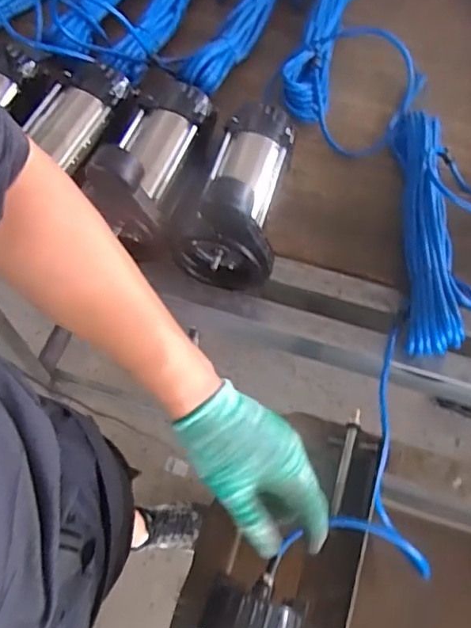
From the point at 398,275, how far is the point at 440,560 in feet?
1.29

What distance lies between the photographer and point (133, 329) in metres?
0.43

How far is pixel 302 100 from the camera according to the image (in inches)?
31.53

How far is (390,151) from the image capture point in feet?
2.60

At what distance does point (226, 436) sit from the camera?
43.9 cm

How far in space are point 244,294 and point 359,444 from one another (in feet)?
0.74

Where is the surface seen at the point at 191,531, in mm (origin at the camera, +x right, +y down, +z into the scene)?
(-97, 490, 1262)

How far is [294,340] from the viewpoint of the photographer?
684 mm

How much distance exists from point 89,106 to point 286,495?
0.57 m

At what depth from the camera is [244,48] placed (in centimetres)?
87.7

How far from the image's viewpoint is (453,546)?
0.77 meters

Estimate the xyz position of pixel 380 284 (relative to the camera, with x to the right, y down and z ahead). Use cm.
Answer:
(18.3, -3.6, 70.8)

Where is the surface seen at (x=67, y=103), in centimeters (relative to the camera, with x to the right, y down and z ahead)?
(-22.2, -27.9, 75.4)

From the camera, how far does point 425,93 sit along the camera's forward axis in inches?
34.62

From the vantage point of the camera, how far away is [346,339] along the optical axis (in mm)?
667
